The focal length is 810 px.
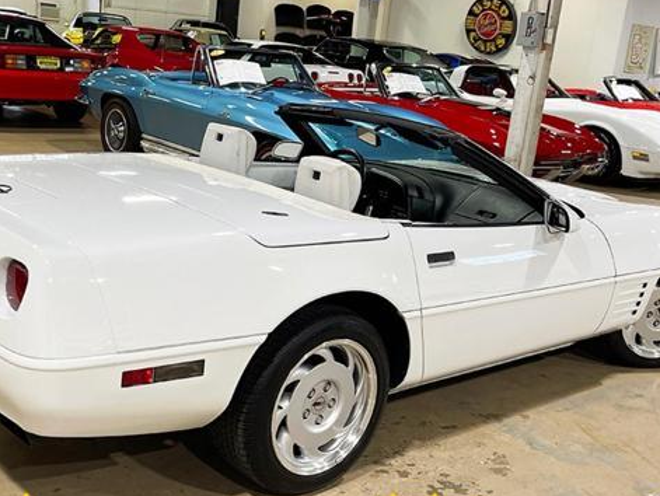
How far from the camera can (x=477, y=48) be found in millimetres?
17147

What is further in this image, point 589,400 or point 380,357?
point 589,400

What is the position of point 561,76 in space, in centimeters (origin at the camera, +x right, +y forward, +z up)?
(453, 1633, 336)

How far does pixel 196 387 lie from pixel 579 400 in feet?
6.93

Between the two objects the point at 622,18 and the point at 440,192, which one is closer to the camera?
the point at 440,192

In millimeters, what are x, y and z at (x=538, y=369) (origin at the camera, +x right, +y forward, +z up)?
(1010, 3976, -588)

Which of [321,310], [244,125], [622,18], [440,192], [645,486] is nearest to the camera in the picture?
[321,310]

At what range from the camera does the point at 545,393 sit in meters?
3.71

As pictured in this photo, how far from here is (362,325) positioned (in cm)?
259

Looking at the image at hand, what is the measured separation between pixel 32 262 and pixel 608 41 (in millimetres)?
15237

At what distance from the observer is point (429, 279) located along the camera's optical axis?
2745 mm

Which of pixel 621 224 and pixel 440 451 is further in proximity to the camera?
pixel 621 224

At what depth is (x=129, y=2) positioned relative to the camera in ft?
83.5

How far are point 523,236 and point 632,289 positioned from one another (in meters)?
0.84

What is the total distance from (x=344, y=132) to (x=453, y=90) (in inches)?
212

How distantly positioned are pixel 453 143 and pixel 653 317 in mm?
1725

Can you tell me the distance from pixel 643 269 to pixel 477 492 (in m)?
1.48

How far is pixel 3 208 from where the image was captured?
90.5 inches

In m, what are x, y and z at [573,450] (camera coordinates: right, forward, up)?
(0.95, 3.18, -0.79)

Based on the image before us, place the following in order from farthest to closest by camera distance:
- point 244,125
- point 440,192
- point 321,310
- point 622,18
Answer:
point 622,18 → point 244,125 → point 440,192 → point 321,310

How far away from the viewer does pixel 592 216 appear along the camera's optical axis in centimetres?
358

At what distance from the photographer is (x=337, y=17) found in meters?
24.0

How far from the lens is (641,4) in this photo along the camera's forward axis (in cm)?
1563
